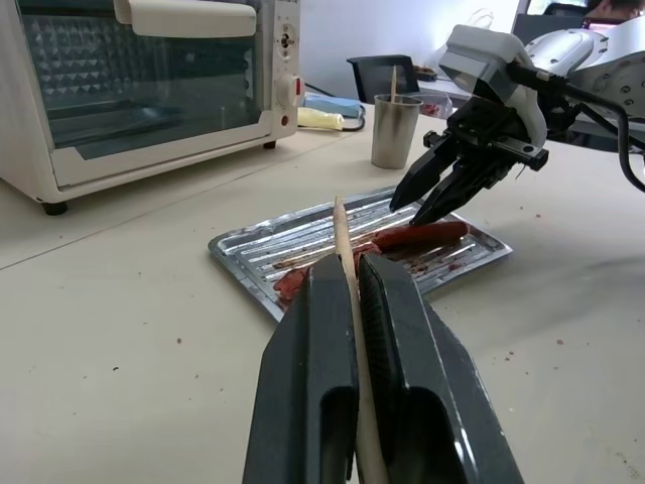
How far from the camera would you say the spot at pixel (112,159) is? 35.9 cm
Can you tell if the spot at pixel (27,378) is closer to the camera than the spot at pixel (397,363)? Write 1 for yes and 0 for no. 0
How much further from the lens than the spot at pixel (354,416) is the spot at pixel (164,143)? 33.7 cm
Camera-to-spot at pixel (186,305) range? 25.7 cm
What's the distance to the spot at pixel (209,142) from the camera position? 43.9 cm
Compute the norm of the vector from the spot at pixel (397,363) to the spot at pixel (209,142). 42.2 cm
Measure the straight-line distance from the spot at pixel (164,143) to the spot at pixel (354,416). 39.5 cm
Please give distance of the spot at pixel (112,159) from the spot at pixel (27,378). 22.1 cm
